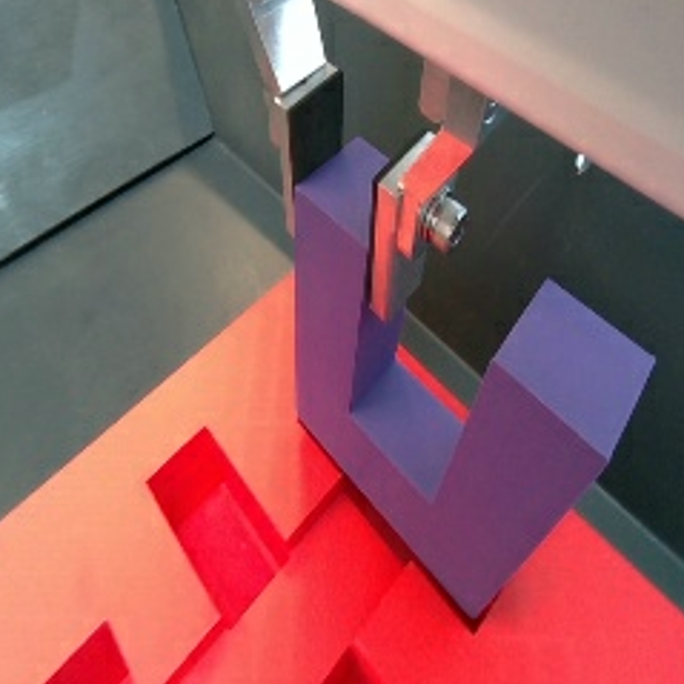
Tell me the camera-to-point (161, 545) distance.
Point (161, 545) sits 18.9 cm from the camera.
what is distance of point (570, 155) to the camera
The distance from the camera to point (570, 155) is 23.3 cm.
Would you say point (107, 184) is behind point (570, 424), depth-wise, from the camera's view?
yes
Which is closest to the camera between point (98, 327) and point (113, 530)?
Of point (113, 530) and point (98, 327), the one nearer the lens is point (113, 530).
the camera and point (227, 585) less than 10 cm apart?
no
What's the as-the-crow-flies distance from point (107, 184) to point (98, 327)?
The real-world distance between point (107, 184) and point (98, 327) is approximately 12.5 cm.
